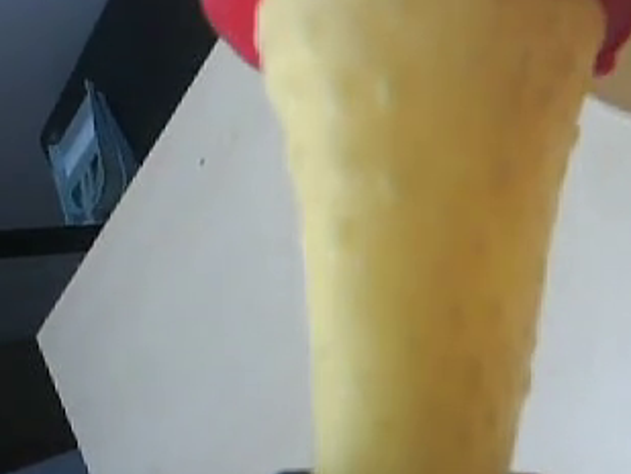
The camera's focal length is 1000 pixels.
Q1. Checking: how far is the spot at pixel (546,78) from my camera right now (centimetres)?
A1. 8.9

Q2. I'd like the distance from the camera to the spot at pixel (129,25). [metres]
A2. 0.909

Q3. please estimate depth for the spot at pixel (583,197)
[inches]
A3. 13.8

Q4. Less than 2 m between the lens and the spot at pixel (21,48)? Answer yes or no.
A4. Yes.

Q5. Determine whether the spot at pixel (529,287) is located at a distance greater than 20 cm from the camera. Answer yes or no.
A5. No.

